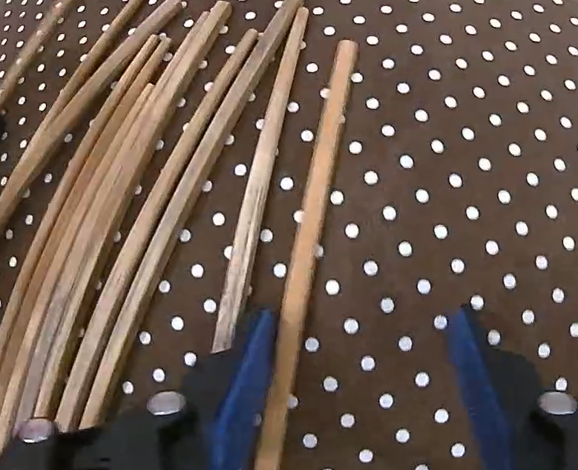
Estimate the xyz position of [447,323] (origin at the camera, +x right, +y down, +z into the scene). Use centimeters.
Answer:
(4.2, 2.4, 11.8)

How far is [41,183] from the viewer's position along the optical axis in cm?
14.9

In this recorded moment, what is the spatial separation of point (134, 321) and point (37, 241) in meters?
0.047

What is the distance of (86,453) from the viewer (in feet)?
0.236

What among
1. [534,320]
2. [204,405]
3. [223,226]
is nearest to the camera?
[204,405]

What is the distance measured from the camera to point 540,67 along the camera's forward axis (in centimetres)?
13.5

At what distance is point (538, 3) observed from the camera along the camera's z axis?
142 millimetres

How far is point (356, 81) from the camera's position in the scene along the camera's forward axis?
142 mm

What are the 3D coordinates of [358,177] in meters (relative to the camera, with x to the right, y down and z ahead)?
(0.020, -0.017, 0.133)

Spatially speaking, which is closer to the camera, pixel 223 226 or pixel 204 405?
pixel 204 405

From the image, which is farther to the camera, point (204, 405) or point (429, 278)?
point (429, 278)

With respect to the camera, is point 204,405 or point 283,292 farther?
point 283,292

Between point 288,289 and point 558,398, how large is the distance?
0.075 metres

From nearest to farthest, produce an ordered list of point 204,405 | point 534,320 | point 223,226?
point 204,405 → point 534,320 → point 223,226

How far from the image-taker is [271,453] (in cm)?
11.3

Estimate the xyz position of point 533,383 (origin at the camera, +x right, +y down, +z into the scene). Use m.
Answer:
(0.048, 0.031, 0.079)

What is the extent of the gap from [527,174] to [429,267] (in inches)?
1.70

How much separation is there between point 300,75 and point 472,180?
0.214 ft

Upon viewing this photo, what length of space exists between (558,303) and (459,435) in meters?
0.047

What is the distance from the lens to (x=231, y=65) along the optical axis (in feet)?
0.481

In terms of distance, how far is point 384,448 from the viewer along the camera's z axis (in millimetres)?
112

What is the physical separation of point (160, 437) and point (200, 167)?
3.35 inches

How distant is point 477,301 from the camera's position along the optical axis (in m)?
0.118
